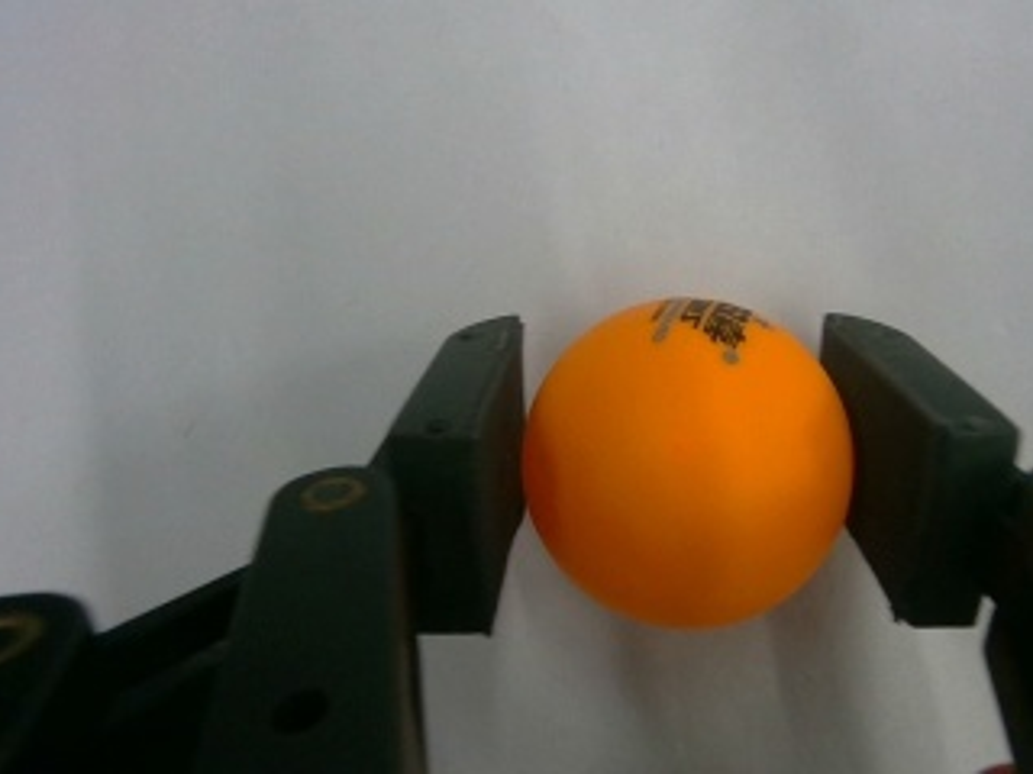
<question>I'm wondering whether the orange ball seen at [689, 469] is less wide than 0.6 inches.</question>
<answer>no</answer>
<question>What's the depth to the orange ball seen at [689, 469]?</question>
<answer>~7.6 centimeters</answer>
